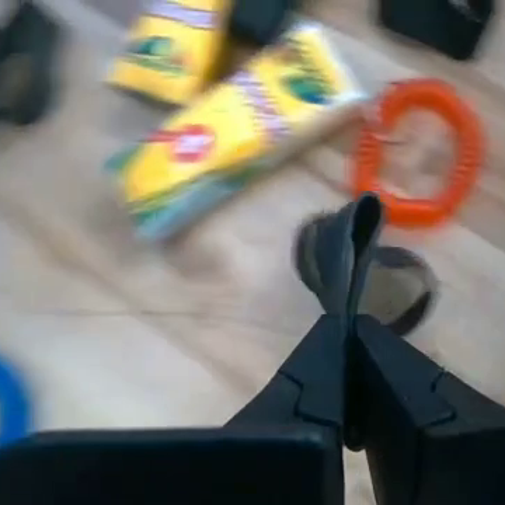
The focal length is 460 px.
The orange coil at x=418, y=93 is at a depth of 17.0 cm.
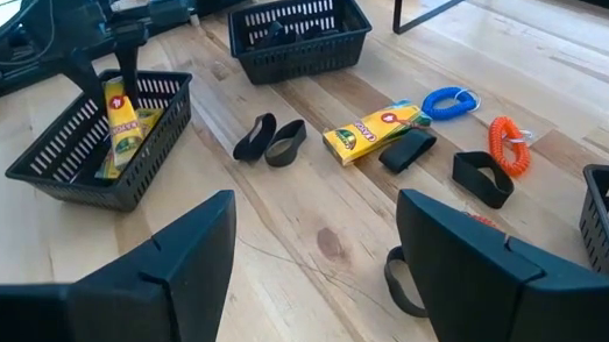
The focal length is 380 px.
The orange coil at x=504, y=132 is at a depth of 34.4 cm.
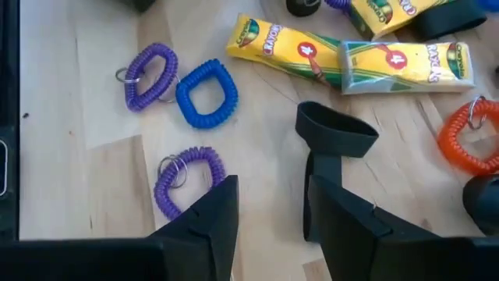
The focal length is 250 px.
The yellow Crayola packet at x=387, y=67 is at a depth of 17.2 cm.
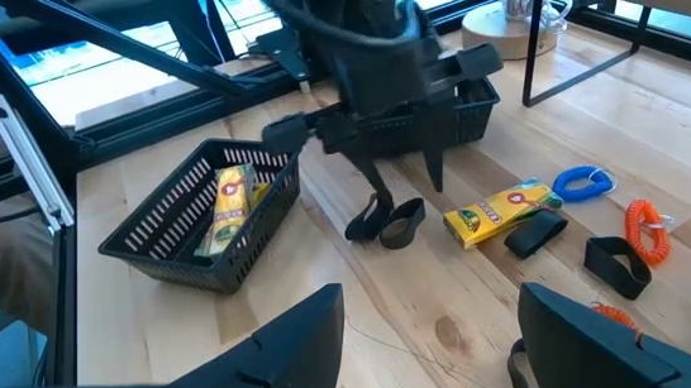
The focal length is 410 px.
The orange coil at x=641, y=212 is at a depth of 34.1 cm.
